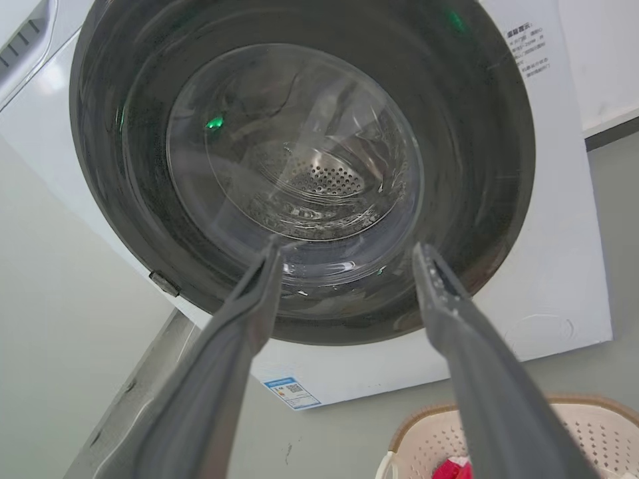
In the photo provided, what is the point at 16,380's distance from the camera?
0.949 meters

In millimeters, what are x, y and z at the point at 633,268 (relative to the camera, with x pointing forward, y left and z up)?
(562, -596, -56)

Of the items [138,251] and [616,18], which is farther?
[616,18]

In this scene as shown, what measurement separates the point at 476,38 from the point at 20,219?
4.458 ft

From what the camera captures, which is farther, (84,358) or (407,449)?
(84,358)

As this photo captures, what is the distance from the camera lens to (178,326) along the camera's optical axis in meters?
1.441

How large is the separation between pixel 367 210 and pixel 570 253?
0.270 m

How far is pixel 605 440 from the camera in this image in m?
0.354

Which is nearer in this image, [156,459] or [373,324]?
[156,459]

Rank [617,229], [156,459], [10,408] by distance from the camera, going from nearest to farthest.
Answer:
1. [156,459]
2. [617,229]
3. [10,408]

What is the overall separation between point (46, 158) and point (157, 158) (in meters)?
0.173

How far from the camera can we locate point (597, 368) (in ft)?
1.578

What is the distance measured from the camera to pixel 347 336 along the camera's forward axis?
47.7 centimetres

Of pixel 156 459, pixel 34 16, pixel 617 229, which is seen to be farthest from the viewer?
pixel 617 229

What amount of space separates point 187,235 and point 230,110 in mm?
173

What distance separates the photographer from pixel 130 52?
12.25 inches

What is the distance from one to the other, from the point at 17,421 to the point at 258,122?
114.2 cm

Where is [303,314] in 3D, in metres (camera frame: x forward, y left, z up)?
(0.483, 0.024, -0.109)

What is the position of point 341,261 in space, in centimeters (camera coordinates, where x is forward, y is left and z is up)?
(46.5, -3.0, -3.0)

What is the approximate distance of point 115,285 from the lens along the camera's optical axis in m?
1.262

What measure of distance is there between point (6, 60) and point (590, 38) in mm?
1111

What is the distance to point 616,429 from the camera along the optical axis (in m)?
0.330

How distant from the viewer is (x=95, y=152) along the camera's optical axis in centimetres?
37.6
